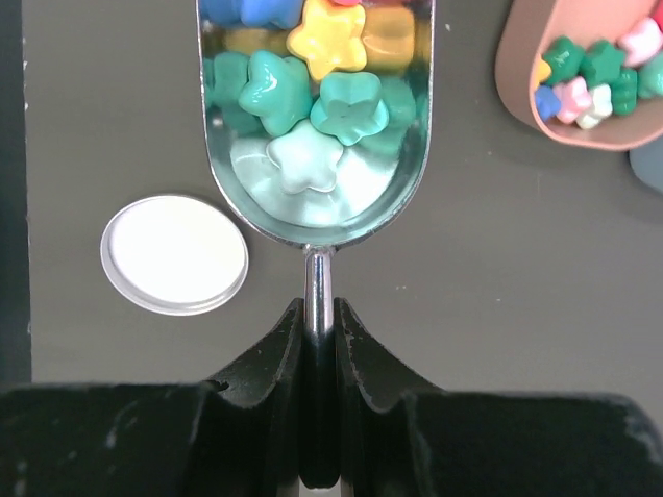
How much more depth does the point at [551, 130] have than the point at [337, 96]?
About 5.0 in.

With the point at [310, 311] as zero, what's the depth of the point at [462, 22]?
About 4.0 in.

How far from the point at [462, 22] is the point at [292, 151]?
About 6.3 in.

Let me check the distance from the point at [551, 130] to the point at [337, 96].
About 7.0 in.

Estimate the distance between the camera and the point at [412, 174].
About 4.3 in.

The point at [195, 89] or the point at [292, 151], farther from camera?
The point at [195, 89].

